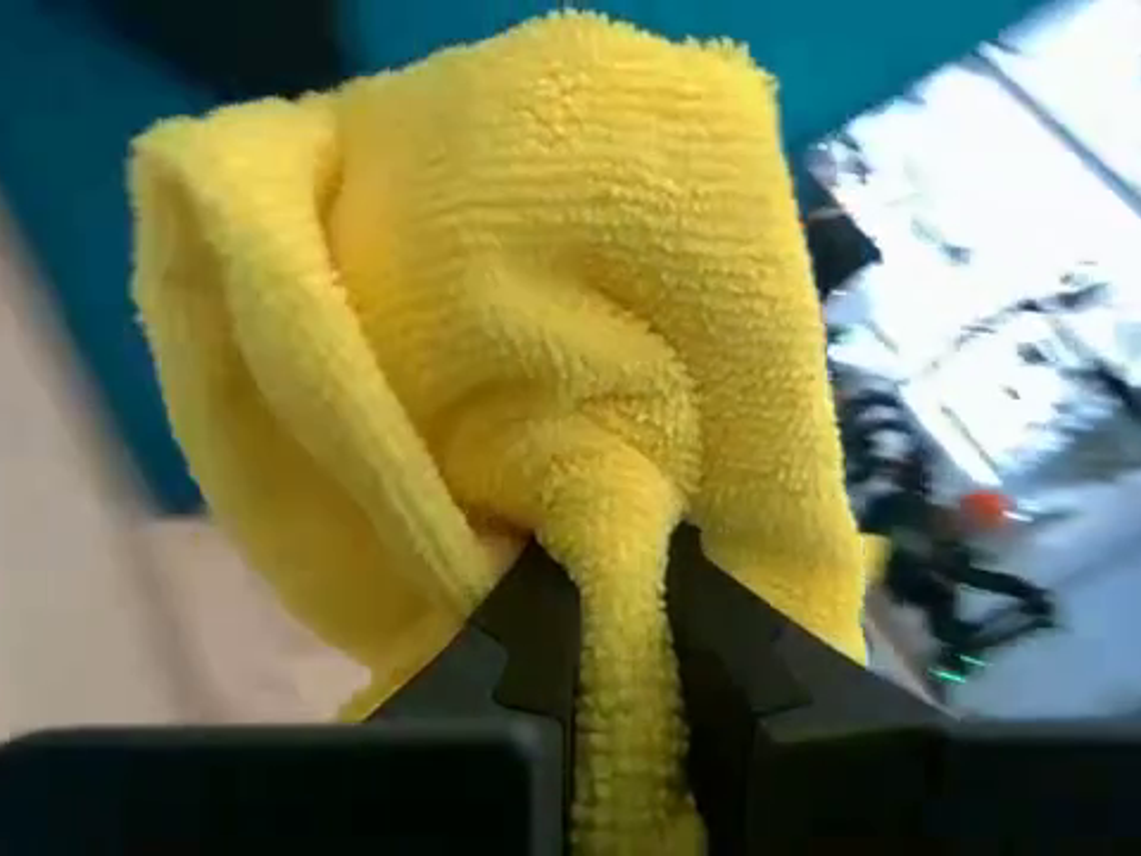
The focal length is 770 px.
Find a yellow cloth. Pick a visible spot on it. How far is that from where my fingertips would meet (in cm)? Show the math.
Where the fingertips would meet: at (612, 562), depth ≈ 10.9 cm
Yellow cloth: at (476, 293), depth ≈ 8.9 cm
Forward = object depth − fingertip depth = 8.9 − 10.9 = -2.0 cm
Right of the fingertips ≈ -1.8 cm
Down from the fingertips ≈ -3.4 cm
Total distance = √(forward² + right² + down²) = √((-2.0)² + (-1.8)² + (-3.4)²) = 4.3 cm
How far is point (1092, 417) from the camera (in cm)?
296.8
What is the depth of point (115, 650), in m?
0.307
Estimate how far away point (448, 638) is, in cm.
9.3
